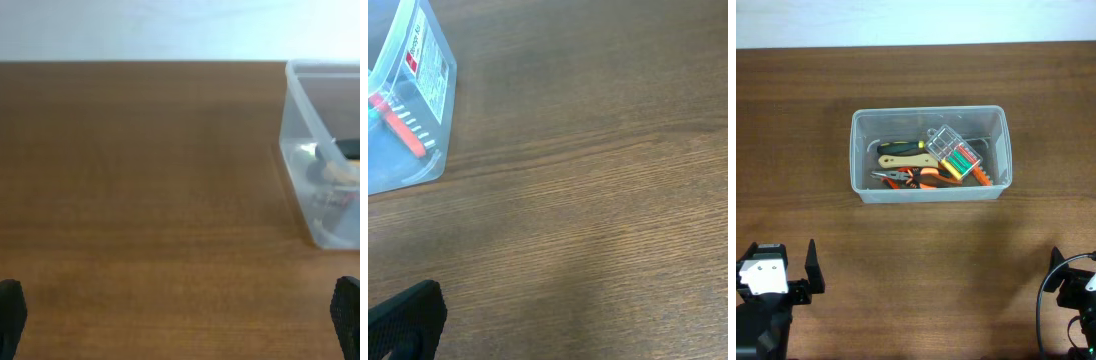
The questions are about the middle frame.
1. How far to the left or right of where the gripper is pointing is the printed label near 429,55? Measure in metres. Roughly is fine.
0.14 to the left
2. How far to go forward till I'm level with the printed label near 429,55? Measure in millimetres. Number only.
218
